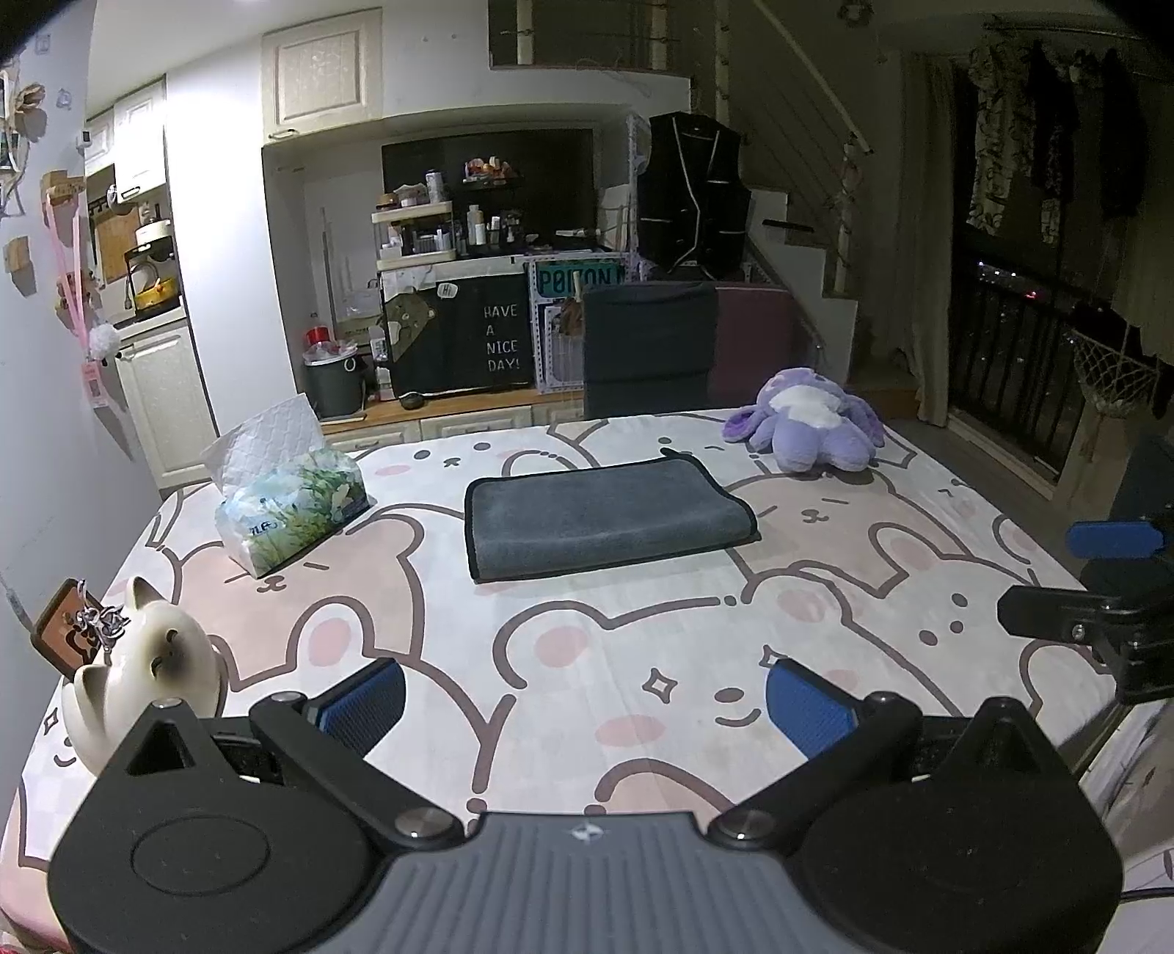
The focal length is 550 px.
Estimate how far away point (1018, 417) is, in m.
2.248
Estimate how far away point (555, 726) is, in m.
0.392
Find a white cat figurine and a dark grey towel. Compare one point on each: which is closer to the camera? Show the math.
White cat figurine: at (144, 676), depth ≈ 30.5 cm
Dark grey towel: at (606, 514), depth ≈ 60.4 cm
Comparison: 30.5 < 60.4
Answer: white cat figurine
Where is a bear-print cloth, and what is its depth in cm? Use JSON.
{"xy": [661, 661], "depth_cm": 44.6}
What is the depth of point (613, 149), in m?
1.927
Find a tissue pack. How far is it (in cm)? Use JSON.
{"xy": [290, 507], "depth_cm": 54.2}
